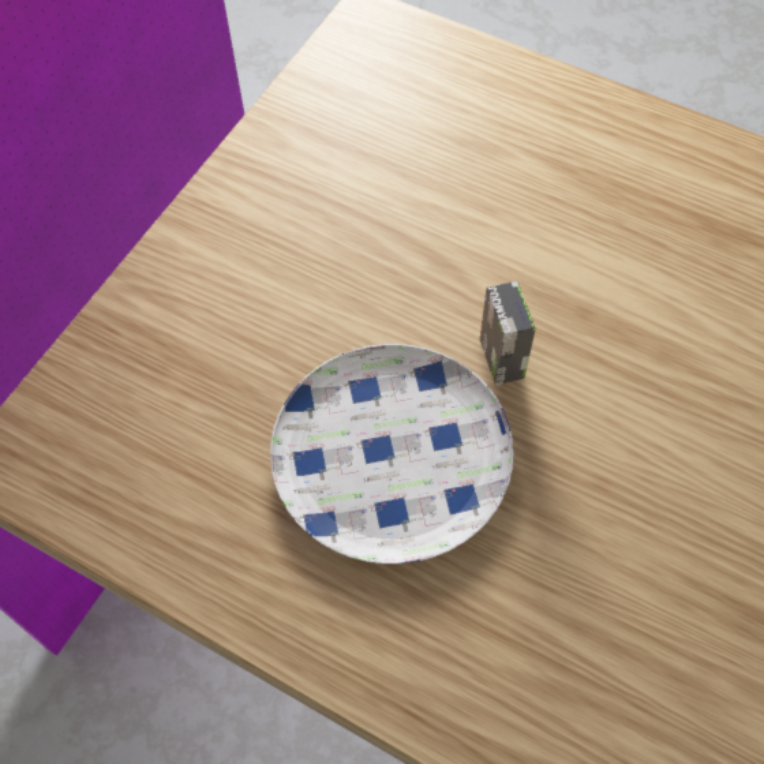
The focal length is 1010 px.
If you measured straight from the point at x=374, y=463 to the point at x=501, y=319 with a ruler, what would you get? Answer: 14.3 cm
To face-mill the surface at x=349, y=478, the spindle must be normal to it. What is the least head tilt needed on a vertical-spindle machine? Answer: 0 deg
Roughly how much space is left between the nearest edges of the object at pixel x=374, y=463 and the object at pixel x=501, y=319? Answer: 1.1 cm
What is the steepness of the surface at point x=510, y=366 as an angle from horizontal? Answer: 90 deg
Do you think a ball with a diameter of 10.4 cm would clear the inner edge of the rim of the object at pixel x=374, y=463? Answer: yes
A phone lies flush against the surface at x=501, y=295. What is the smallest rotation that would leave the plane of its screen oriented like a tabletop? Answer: 0 deg
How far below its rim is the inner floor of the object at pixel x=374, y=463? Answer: 1.1 cm
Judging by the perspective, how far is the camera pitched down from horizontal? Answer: 61 deg
